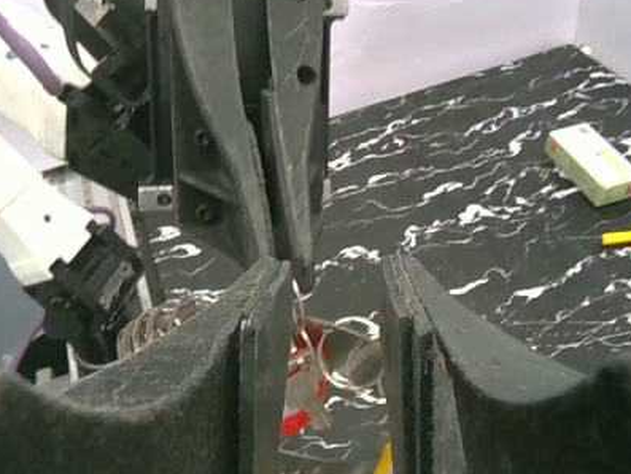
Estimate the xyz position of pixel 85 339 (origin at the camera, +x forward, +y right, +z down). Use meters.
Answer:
(0.560, -0.199, 0.088)

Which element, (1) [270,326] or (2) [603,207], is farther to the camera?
(2) [603,207]

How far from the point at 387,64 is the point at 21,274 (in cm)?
58.7

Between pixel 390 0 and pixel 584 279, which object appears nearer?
pixel 584 279

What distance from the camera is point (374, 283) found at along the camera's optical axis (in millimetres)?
665

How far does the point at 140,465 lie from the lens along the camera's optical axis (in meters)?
0.053

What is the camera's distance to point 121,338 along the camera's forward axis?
0.585m

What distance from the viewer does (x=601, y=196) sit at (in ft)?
2.275

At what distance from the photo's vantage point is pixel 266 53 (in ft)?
0.740

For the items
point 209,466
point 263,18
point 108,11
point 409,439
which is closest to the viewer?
point 209,466

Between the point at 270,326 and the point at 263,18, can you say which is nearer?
the point at 270,326

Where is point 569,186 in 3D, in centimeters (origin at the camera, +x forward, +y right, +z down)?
(73.6, 30.7, -6.0)

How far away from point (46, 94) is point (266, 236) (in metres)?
0.227

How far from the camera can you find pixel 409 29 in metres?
0.876

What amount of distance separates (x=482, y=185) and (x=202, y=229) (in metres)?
0.567

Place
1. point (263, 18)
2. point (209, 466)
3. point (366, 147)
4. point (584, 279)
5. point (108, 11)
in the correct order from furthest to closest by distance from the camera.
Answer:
1. point (366, 147)
2. point (584, 279)
3. point (108, 11)
4. point (263, 18)
5. point (209, 466)

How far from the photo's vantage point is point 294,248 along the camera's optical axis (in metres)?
0.191

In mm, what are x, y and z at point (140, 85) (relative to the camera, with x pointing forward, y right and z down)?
(336, -94, -82)

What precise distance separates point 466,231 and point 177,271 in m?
0.326

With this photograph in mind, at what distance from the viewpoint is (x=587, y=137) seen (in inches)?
29.22

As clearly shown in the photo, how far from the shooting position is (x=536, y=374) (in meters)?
0.075

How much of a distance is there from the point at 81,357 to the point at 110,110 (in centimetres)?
33.3

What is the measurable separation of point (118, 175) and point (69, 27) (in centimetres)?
9.0
